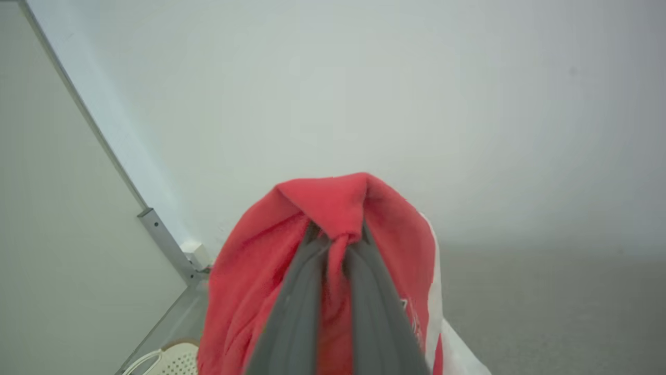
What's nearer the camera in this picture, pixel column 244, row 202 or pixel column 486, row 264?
Should be pixel column 486, row 264.
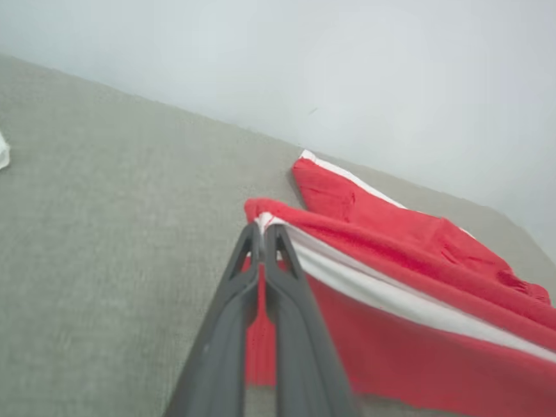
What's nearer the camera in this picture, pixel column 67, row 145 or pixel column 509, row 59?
Should be pixel column 67, row 145.
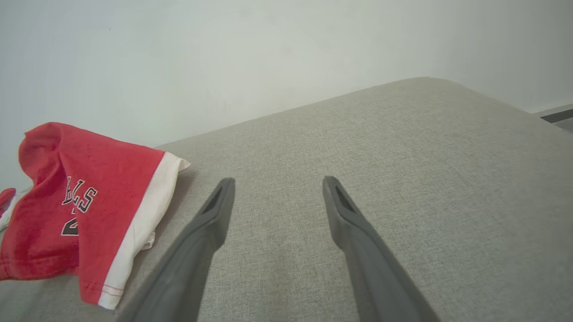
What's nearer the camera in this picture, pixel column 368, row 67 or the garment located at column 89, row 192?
Should be the garment located at column 89, row 192.
